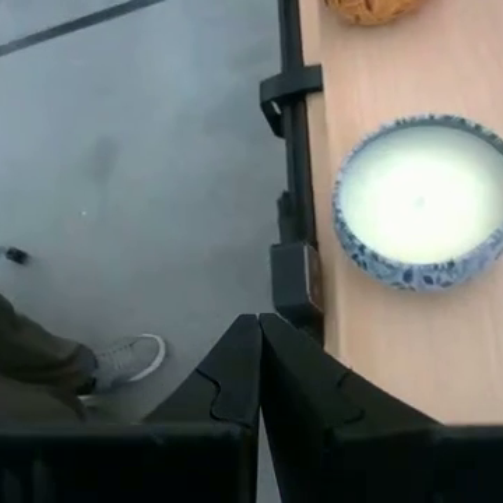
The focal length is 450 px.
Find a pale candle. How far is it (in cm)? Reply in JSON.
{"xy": [428, 200], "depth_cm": 14.9}
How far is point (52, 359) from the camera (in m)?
0.985
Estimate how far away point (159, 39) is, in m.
1.594
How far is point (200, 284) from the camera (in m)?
1.211
